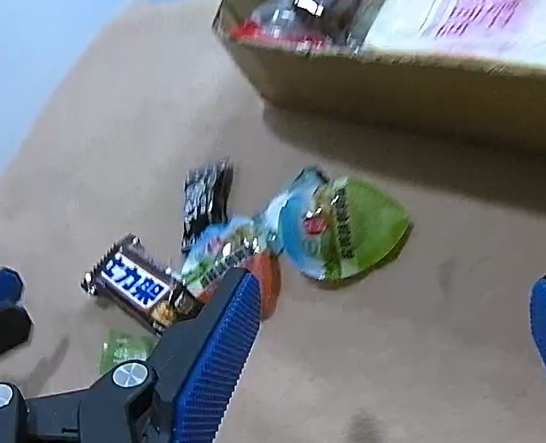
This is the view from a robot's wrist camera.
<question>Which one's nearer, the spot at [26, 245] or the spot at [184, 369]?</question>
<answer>the spot at [184, 369]</answer>
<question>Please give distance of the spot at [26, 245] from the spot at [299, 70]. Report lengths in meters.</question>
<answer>0.26 metres</answer>
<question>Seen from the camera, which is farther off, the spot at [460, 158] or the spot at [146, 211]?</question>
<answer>the spot at [146, 211]</answer>
